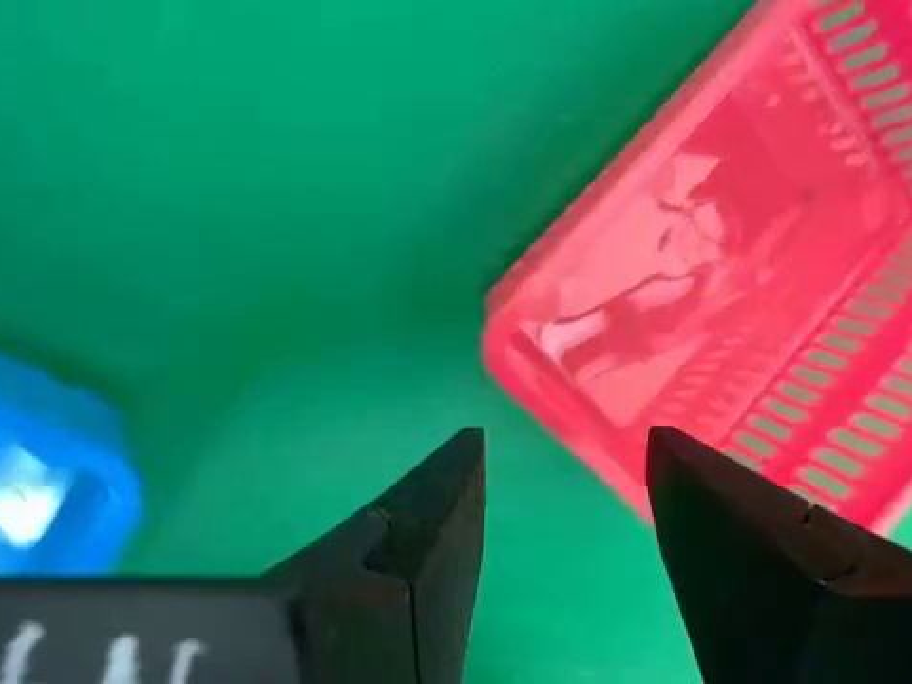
**Question:** Cutting the print down the middle and keeping only the right piece, would you still have most of the red basket seen at (797, 287)?
**Answer:** yes

**Question:** The red basket seen at (797, 287) gets reached by a sideways scan starting at the image centre if the scan goes which way, left or right?
**Answer:** right

